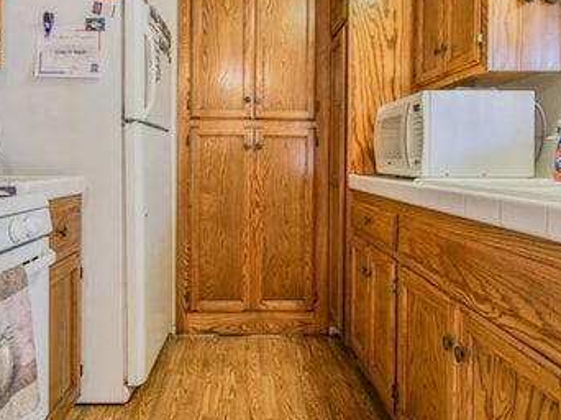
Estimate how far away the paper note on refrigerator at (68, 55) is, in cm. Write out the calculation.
Edge pixels: (36, 51), (102, 51)
Actual size ≈ 25.4 cm
Apparent size = 102 - 36 = 66 px
Focal length ≈ 490 px
Depth = focal length · actual size / apparent size = 490 · 25.4 / 66 = 188.6 cm
